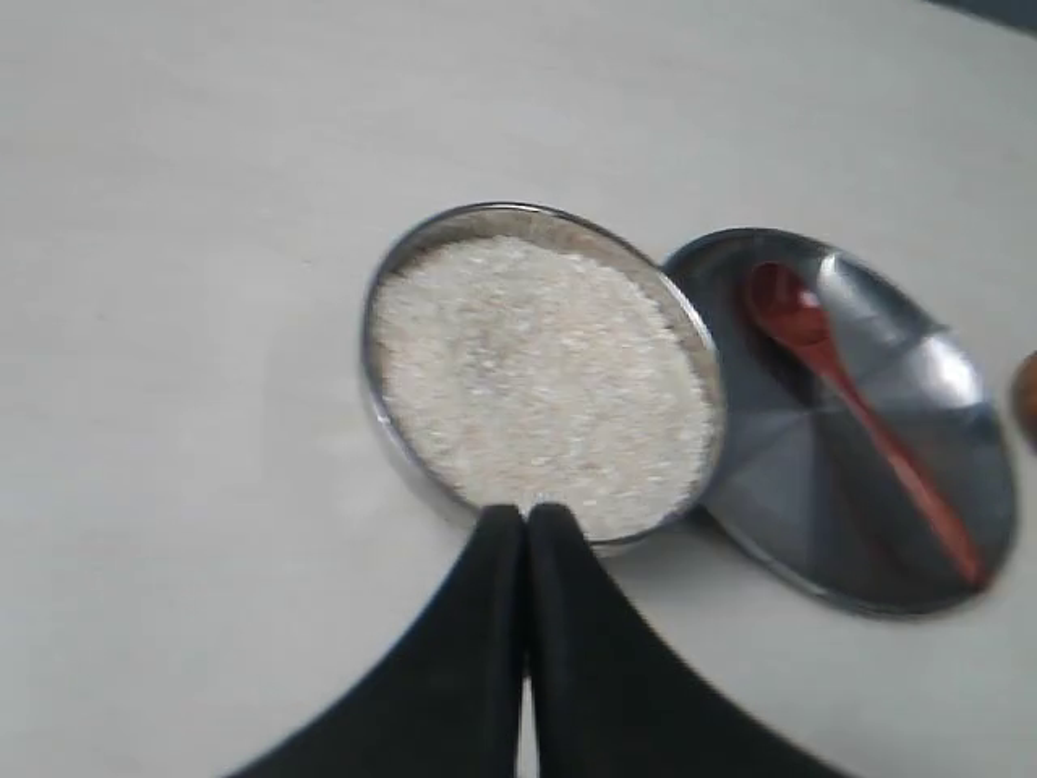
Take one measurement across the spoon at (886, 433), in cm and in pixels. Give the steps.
True size ≈ 16.0 cm
Edge pixels: (752, 269), (968, 534)
Size in the image = √((968 − 752)² + (534 − 269)²) = 342 px
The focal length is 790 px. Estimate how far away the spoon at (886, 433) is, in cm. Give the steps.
Depth = focal length × true size / size in the image = 790 × 16.0 / 342 = 37.0 cm
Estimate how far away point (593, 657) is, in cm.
7.6
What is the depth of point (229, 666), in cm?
25.8
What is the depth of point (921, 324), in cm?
42.9
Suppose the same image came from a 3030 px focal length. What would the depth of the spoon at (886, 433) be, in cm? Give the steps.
Depth = focal length × true size / size in the image = 3030 × 16.0 / 342 = 141.8 cm
